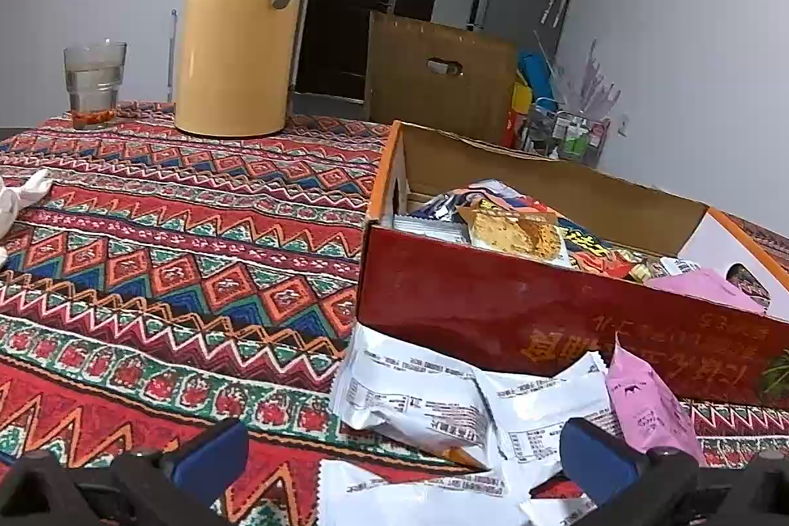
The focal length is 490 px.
If a reach ended at the white packet seen at <396, 388> instead of the pink packet seen at <650, 415>, which way must the arm go to fix it, right or left? -> right
Measured horizontally, which is nearer the right border of the photo: the yellow thermos jug seen at <243, 4> or the white packet seen at <396, 388>? -> the white packet
